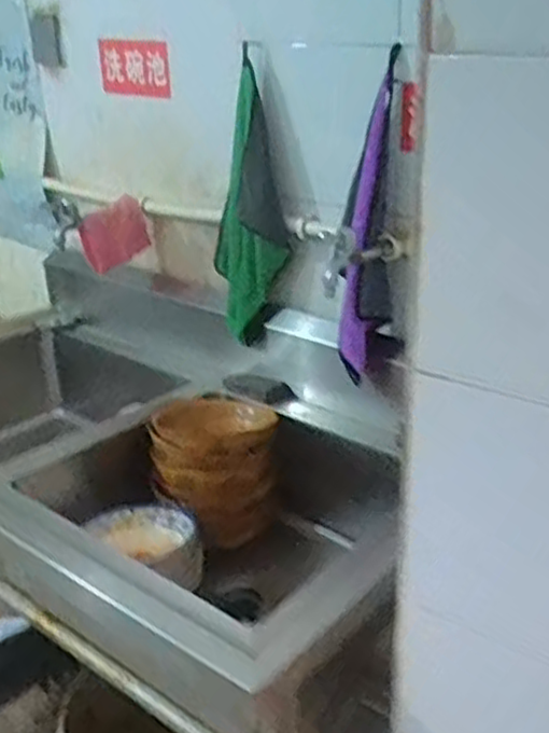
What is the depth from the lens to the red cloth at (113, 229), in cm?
143.0
